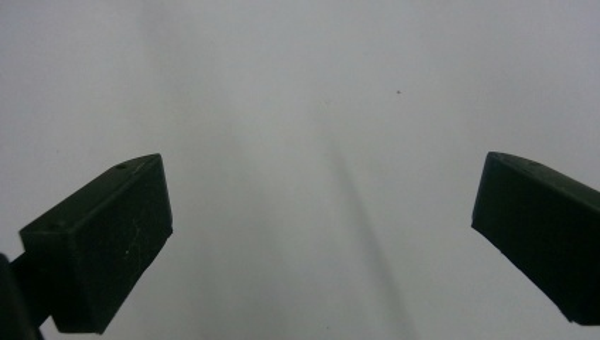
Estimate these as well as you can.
The estimated depth of point (304, 194) from the camera is 190 mm.
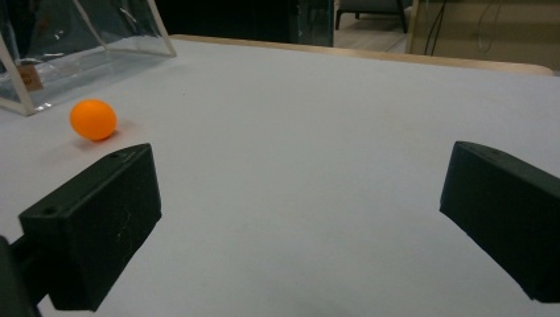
The estimated depth of point (219, 71) from the camera is 426 mm.
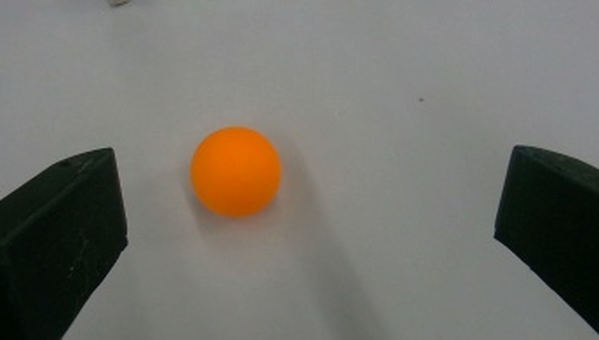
The estimated depth of point (105, 265) from the camera is 77 mm.
